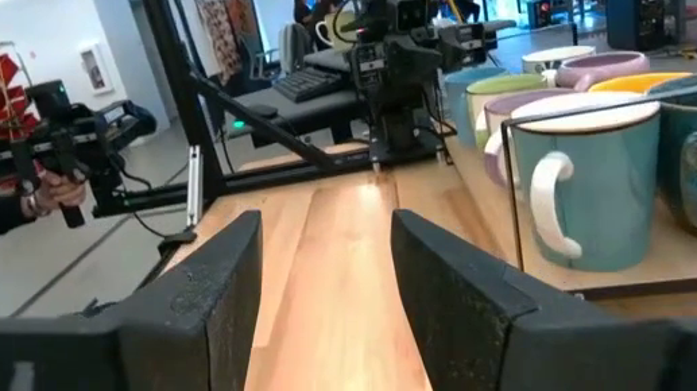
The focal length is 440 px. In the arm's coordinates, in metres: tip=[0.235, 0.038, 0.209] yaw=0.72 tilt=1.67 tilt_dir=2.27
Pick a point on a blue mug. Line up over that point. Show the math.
Blue mug: pixel (585, 154)
Spot straight below the gripper: below the image
Error right in the image ≈ 0.175 m
Error up in the image ≈ 0.183 m
Image right, in the arm's axes = (cos(yaw), sin(yaw)) = (cos(0.72), sin(0.72)) = (0.752, 0.659)
Image up, in the arm's axes = (-sin(yaw), cos(yaw)) = (-0.659, 0.752)
Move = error right × image right + error up × image up = 0.175 × (0.752, 0.659) + 0.183 × (-0.659, 0.752) = (0.011, 0.253) m
New position = tip + move = (0.235, 0.038) + (0.011, 0.253) = (0.246, 0.291) m
Distance to move = √(0.011² + 0.253²) = 0.253 m
Lined up already (within 0.02 m)? 0.253 ≥ 0.02, so no
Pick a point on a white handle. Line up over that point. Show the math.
White handle: pixel (553, 170)
Spot straight below the gripper: below the image
Error right in the image ≈ 0.153 m
Error up in the image ≈ 0.184 m
Image right, in the arm's axes = (cos(yaw), sin(yaw)) = (cos(0.72), sin(0.72)) = (0.752, 0.659)
Image up, in the arm's axes = (-sin(yaw), cos(yaw)) = (-0.659, 0.752)
Move = error right × image right + error up × image up = 0.153 × (0.752, 0.659) + 0.184 × (-0.659, 0.752) = (-0.006, 0.239) m
New position = tip + move = (0.235, 0.038) + (-0.006, 0.239) = (0.229, 0.277) m
Distance to move = √((-0.006)² + 0.239²) = 0.239 m
Lined up already (within 0.02 m)? 0.239 ≥ 0.02, so no
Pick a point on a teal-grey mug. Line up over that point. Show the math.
Teal-grey mug: pixel (690, 177)
Spot straight below the gripper: below the image
Error right in the image ≈ 0.231 m
Error up in the image ≈ 0.166 m
Image right, in the arm's axes = (cos(yaw), sin(yaw)) = (cos(0.72), sin(0.72)) = (0.752, 0.659)
Image up, in the arm's axes = (-sin(yaw), cos(yaw)) = (-0.659, 0.752)
Move = error right × image right + error up × image up = 0.231 × (0.752, 0.659) + 0.166 × (-0.659, 0.752) = (0.064, 0.277) m
New position = tip + move = (0.235, 0.038) + (0.064, 0.277) = (0.299, 0.315) m
Distance to move = √(0.064² + 0.277²) = 0.284 m
Lined up already (within 0.02 m)? 0.284 ≥ 0.02, so no
